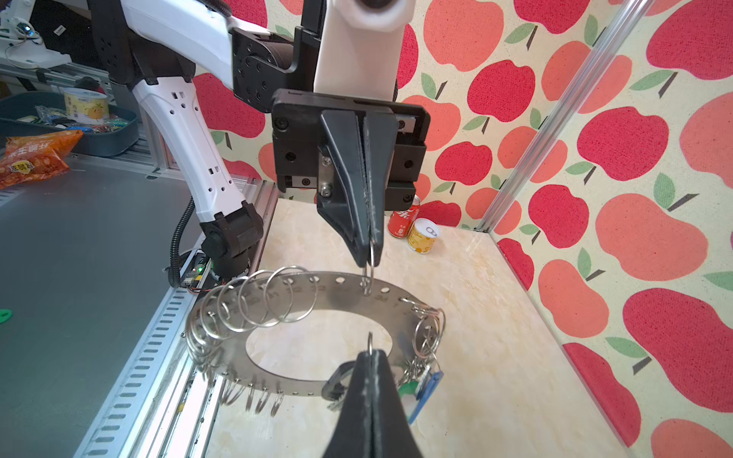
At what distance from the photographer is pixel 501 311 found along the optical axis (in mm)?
645

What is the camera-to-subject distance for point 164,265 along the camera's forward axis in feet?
1.584

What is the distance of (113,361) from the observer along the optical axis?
36.0 centimetres

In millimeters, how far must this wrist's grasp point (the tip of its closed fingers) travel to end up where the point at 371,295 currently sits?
29

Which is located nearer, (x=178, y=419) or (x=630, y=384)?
(x=178, y=419)

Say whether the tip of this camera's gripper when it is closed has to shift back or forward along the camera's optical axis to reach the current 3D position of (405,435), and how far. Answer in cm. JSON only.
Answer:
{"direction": "back", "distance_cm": 3.5}

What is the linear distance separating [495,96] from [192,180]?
2.338 ft

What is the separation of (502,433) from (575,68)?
802 mm

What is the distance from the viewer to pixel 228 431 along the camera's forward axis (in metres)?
0.340

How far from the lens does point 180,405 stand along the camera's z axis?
0.349m

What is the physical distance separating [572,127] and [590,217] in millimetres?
243

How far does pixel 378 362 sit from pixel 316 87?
0.471 feet

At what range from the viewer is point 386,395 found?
70 mm

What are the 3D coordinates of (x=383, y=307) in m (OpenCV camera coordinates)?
(0.006, 0.040, 0.121)

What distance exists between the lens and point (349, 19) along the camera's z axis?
0.113 m

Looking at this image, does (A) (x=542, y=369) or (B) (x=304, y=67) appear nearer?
(B) (x=304, y=67)

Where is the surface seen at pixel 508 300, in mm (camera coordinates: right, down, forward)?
(364, 204, 678)

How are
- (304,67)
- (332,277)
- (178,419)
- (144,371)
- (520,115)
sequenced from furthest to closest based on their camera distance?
1. (520,115)
2. (144,371)
3. (178,419)
4. (304,67)
5. (332,277)

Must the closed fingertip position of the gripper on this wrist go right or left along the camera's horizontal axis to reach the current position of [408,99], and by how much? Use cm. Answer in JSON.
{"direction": "right", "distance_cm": 9.8}

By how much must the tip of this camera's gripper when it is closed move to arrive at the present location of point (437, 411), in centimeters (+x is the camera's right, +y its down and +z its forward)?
(11.3, 25.4, 33.6)

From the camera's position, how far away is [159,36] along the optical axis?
0.282m

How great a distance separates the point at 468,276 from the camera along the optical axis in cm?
70.6

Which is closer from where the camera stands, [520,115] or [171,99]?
[171,99]

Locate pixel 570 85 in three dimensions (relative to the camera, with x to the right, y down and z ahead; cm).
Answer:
(53.4, -33.1, 68.3)

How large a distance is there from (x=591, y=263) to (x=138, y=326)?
91.4 cm

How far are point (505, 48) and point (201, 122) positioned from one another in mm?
668

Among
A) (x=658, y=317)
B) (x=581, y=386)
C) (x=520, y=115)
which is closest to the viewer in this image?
(x=658, y=317)
